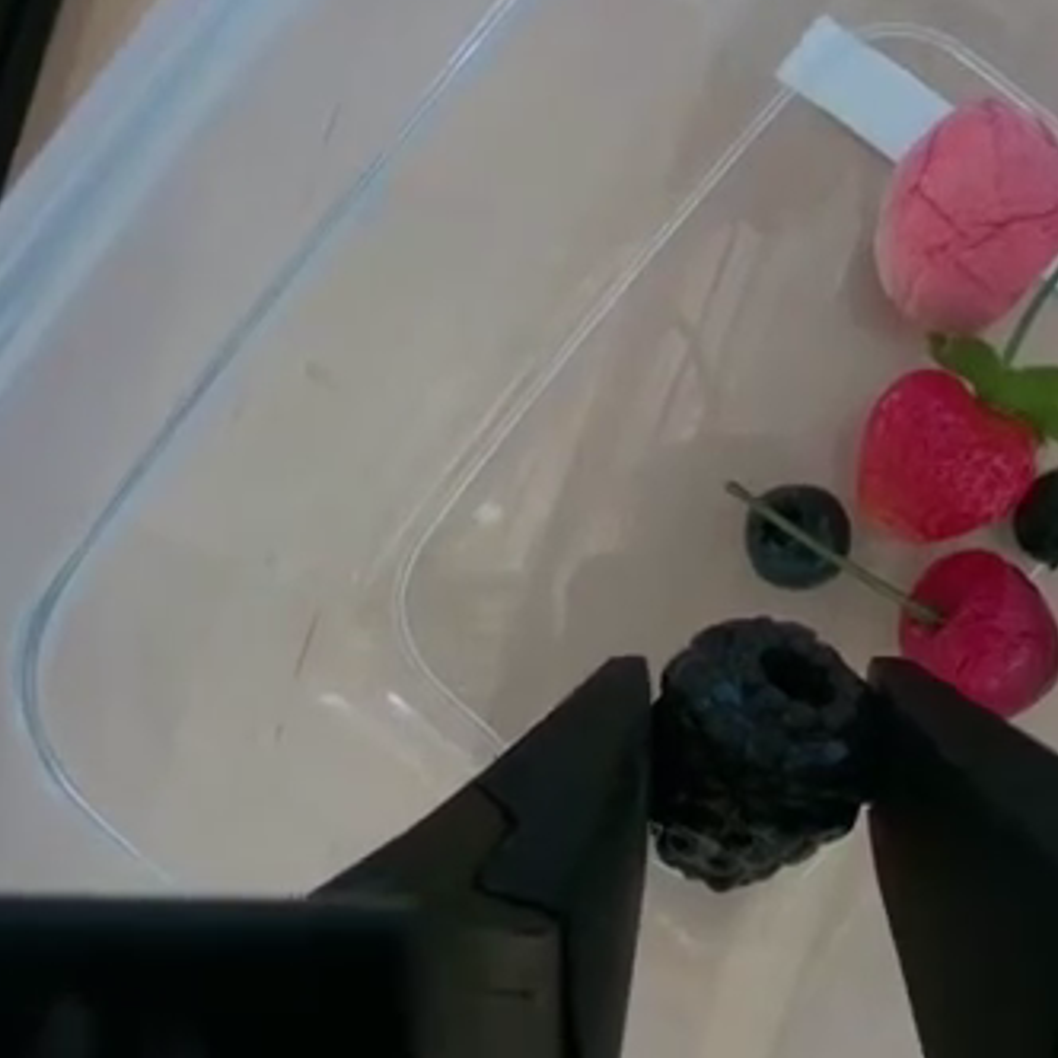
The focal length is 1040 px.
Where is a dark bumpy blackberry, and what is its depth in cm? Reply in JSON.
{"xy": [753, 753], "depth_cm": 9.5}
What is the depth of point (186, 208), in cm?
15.9
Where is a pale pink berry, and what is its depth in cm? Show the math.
Location: (986, 211)
Endpoints: (905, 152), (1038, 285)
Apparent size = sqrt((1038 - 905)^2 + (285 - 152)^2) = 188 px
Physical size: about 2.5 cm
Depth = focal length * physical size / apparent size = 1040 * 2.5 / 188 = 13.8 cm
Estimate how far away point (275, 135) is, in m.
0.159
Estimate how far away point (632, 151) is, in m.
0.158
